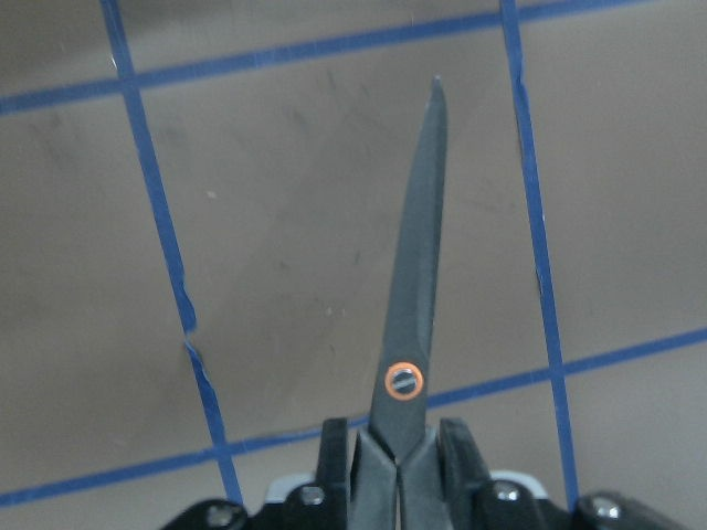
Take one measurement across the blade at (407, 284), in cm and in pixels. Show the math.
True size ≈ 9.5 cm
Edge pixels: (394, 458), (420, 132)
Size in the image = sqrt((420 - 394)^2 + (458 - 132)^2) = 327 px
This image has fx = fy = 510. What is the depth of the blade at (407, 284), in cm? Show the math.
Distance = focal length * true size / size in the image = 510 * 9.5 / 327 = 14.8 cm
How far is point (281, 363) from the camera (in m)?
0.347
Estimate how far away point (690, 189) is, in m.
0.368
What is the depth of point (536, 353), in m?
0.369
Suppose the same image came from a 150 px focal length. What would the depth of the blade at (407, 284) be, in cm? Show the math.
Distance = focal length * true size / size in the image = 150 * 9.5 / 327 = 4.4 cm
